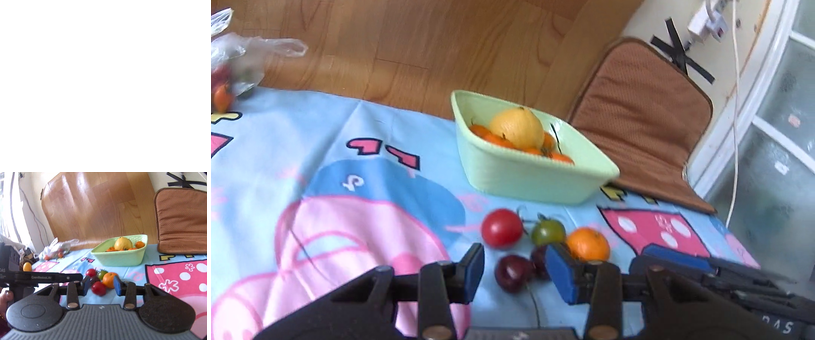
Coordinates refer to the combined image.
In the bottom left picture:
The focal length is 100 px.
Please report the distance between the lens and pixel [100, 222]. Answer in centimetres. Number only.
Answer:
47.6
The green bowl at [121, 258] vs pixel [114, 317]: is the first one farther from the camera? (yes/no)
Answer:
Yes
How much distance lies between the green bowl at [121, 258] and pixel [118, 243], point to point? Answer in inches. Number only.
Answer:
3.3
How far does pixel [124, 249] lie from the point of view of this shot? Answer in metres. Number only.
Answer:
0.309
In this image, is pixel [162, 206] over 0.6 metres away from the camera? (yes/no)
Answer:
No
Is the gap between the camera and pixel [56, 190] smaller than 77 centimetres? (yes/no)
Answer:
Yes
